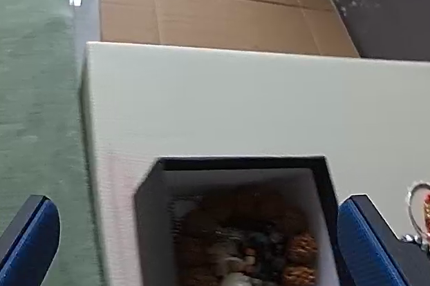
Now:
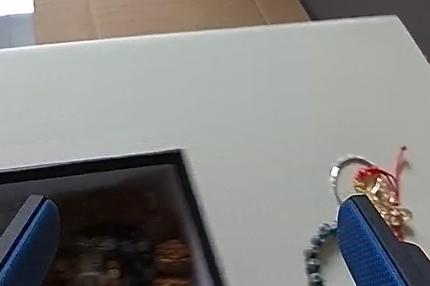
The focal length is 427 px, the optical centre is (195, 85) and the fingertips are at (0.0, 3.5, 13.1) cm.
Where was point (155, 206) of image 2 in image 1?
[288, 204]
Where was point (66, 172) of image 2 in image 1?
[229, 166]
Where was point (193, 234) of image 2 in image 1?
[323, 230]
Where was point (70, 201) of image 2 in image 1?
[220, 193]
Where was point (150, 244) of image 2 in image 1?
[283, 237]
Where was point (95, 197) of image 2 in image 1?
[239, 191]
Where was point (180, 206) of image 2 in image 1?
[314, 206]
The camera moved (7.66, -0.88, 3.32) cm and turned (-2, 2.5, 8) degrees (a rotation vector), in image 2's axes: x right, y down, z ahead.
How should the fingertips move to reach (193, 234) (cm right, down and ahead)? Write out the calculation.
Same point in image 1: (323, 230)
Lens distortion: too large to triangulate
Depth ≈ 19.8 cm
Right of the camera ≈ -0.1 cm
Down from the camera ≈ 7.2 cm
From the fingertips = (right, down, depth) - fingertips = (-0.1, 7.2, 19.8) - (0.0, 3.5, 13.1) = (-0.1, 3.7, 6.7) cm
Between the fingers? no
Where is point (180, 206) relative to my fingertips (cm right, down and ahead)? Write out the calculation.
Same point in image 1: (314, 206)
Lens distortion: too large to triangulate
Depth ≈ 20.9 cm
Right of the camera ≈ -0.7 cm
Down from the camera ≈ 6.1 cm
From the fingertips = (right, down, depth) - fingertips = (-0.7, 6.1, 20.9) - (0.0, 3.5, 13.1) = (-0.7, 2.6, 7.8) cm
Between the fingers? no
